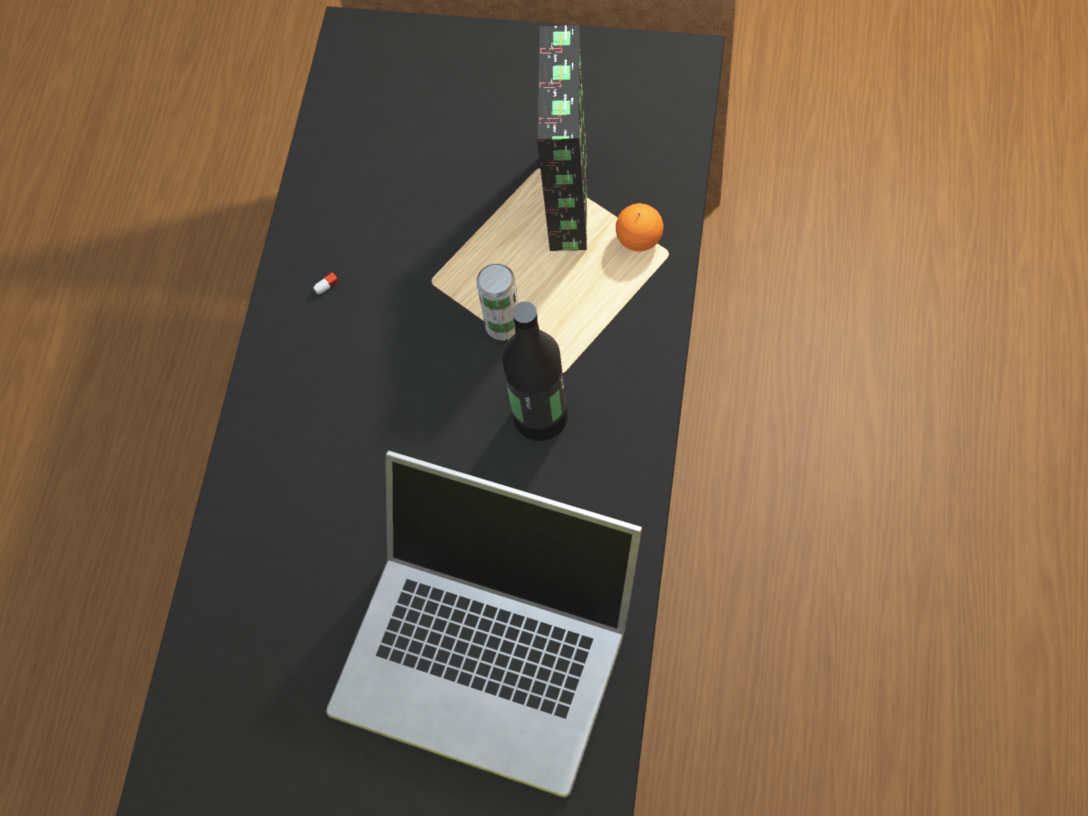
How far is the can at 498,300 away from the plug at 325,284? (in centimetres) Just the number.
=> 30
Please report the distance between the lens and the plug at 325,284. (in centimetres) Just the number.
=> 220
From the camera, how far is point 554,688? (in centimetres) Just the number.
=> 193
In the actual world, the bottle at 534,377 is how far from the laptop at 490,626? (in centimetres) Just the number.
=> 33
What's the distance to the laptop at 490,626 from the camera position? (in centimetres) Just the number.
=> 197
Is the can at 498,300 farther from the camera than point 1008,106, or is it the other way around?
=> point 1008,106
